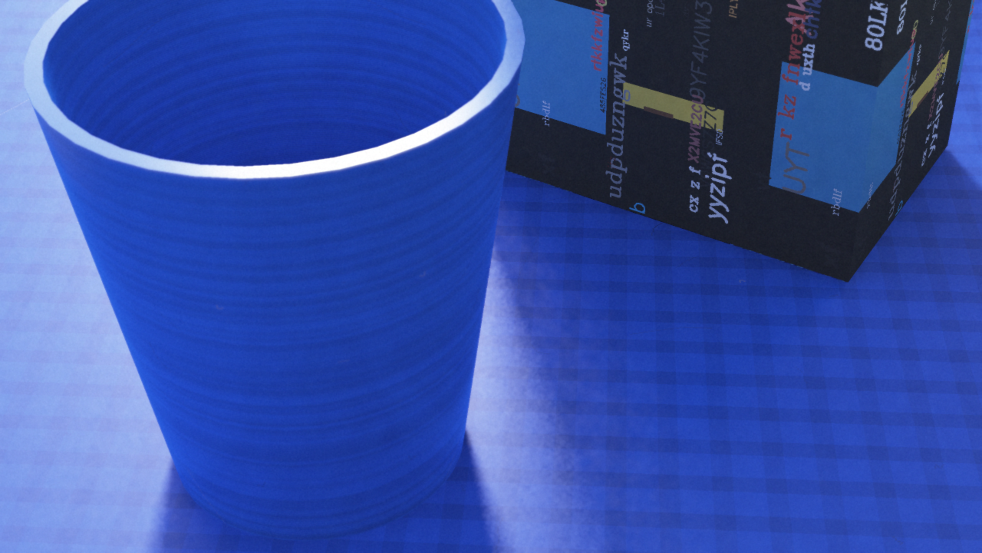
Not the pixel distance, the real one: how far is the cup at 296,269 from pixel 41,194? 16.5 cm.
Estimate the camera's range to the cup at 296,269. 24.3 cm.
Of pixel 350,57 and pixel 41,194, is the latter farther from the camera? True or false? True.
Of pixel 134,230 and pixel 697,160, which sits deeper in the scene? Pixel 697,160.
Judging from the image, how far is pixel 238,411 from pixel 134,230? 4.0 cm.
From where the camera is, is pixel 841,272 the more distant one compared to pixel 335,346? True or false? True.
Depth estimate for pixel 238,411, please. 26.8 cm.
